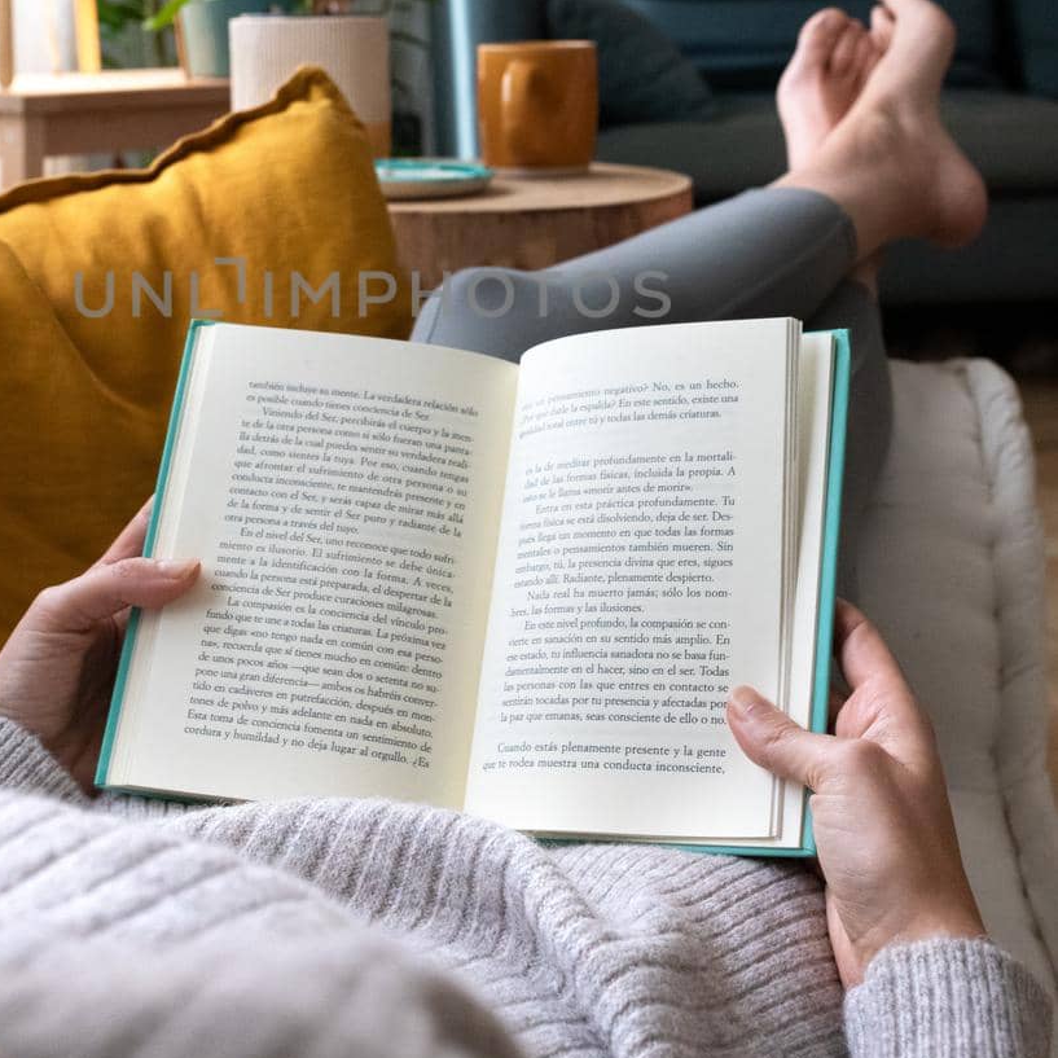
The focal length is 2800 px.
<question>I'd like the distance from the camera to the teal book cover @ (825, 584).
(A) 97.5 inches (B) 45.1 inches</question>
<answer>(B)</answer>
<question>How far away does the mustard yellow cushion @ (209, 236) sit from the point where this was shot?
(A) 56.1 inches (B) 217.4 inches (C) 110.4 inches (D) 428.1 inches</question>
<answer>(A)</answer>
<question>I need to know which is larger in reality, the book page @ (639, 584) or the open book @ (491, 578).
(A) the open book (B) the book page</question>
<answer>(A)</answer>
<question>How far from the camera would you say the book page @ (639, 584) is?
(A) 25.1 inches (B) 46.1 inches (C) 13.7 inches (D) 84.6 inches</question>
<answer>(B)</answer>
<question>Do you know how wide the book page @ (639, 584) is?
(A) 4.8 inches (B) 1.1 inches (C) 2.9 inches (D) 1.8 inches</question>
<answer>(A)</answer>
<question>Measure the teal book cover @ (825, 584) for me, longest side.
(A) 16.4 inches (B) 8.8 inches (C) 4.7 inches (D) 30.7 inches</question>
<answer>(B)</answer>
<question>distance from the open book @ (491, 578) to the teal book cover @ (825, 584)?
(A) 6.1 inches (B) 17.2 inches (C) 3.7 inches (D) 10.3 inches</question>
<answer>(A)</answer>
